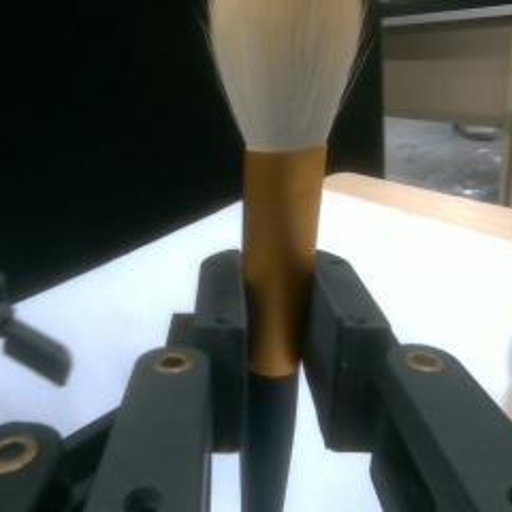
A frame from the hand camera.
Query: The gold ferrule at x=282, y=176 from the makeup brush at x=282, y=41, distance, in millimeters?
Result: 22 millimeters
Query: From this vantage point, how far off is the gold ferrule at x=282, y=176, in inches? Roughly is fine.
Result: 3 inches
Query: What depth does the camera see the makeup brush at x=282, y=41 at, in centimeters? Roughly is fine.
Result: 7 centimeters
